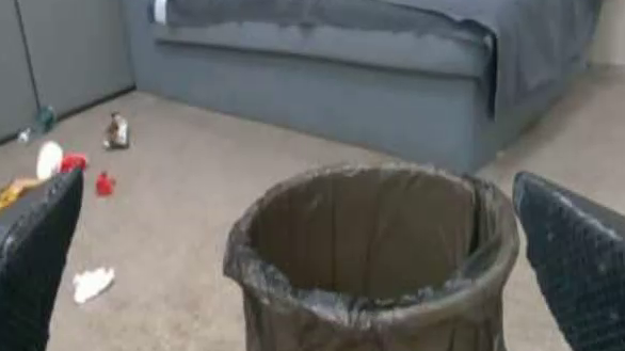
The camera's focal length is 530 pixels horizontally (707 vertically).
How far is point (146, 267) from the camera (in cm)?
105.4
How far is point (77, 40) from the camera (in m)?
1.985
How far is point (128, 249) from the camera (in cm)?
112.3
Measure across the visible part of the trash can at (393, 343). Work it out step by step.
True size ≈ 22.1 cm
Edge pixels: (246, 348), (503, 341)
Size in the image = √((503 − 246)² + (348 − 341)²) = 257 px
